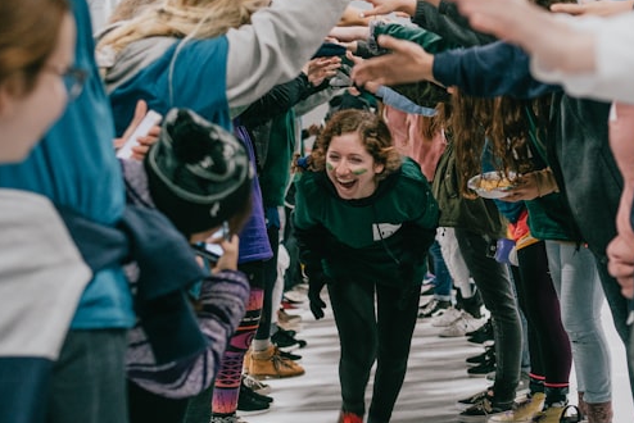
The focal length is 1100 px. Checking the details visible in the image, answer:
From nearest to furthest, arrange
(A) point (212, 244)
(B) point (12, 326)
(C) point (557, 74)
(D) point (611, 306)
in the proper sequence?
1. (C) point (557, 74)
2. (B) point (12, 326)
3. (A) point (212, 244)
4. (D) point (611, 306)

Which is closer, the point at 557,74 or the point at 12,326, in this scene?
the point at 557,74

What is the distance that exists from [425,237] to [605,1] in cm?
151

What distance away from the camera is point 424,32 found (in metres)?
2.92

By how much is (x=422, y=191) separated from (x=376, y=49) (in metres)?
1.15

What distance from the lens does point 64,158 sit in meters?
1.47

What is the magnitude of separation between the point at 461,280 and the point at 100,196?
482cm

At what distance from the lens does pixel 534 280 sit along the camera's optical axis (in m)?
3.72

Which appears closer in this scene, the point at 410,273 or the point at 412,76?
the point at 412,76

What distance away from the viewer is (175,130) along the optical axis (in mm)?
1891

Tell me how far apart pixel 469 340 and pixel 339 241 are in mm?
2624

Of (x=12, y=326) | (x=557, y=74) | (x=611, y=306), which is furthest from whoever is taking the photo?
(x=611, y=306)

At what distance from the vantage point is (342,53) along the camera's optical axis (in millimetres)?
3609

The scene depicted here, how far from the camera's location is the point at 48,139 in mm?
1461

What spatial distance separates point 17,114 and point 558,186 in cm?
214

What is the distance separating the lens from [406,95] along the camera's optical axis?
143 inches

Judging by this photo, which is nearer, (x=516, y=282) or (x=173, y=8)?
(x=173, y=8)

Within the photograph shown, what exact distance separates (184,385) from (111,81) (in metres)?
0.67

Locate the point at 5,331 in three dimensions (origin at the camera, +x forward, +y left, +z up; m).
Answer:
(1.38, 0.38, -0.15)

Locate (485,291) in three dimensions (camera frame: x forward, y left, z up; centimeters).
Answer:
(460, -71, -34)

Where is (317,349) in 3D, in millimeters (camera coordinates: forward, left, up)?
(6480, -6, -814)

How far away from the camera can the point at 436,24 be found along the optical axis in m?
2.98

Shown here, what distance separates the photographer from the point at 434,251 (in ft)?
25.9
